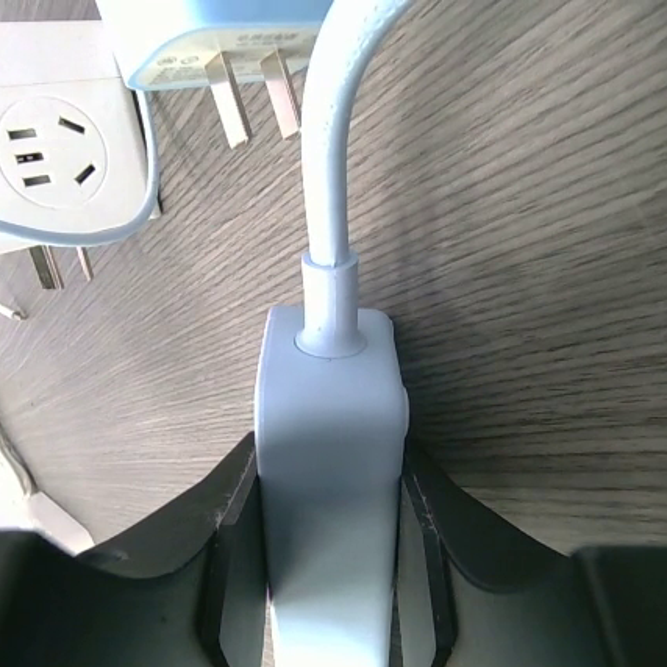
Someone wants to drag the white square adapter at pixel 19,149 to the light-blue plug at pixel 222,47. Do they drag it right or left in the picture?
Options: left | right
right
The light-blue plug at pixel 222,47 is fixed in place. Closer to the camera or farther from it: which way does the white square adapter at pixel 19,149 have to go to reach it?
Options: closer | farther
closer
